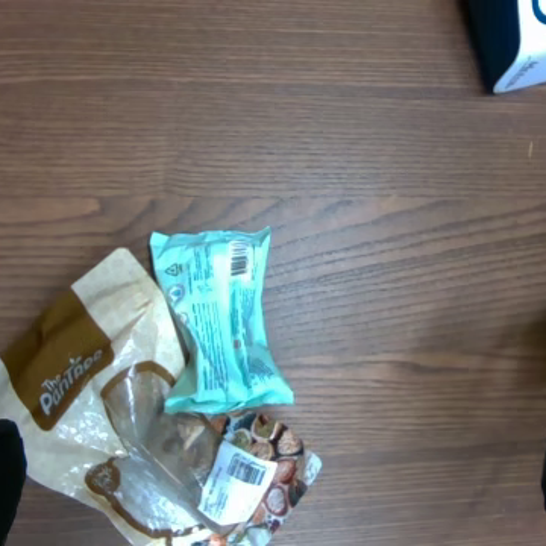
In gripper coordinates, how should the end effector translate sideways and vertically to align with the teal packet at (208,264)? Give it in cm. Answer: 4.7cm left, then 7.0cm down
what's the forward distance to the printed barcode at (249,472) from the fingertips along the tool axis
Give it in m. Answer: Around 0.152m
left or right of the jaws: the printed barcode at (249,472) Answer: Left
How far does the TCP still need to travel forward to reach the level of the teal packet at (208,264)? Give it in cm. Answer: Around 23.5cm
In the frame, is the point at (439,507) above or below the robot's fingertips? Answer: Below
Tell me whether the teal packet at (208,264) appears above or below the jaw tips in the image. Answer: Above
